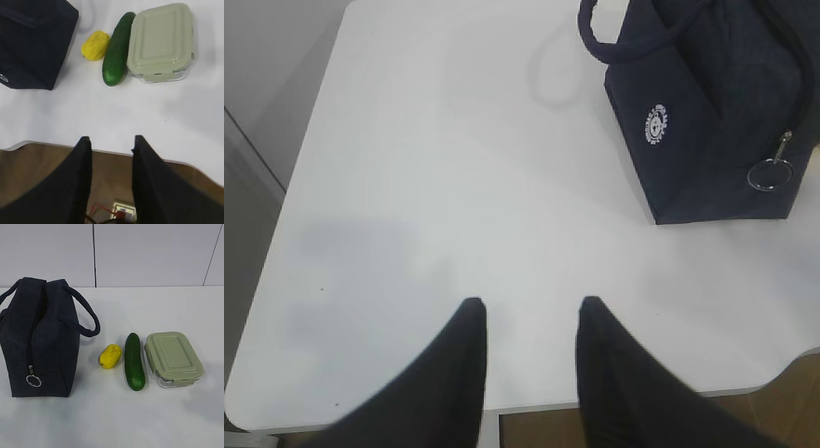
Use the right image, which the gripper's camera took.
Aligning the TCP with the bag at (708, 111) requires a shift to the right.
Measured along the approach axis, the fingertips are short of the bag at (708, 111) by 22.6 cm.
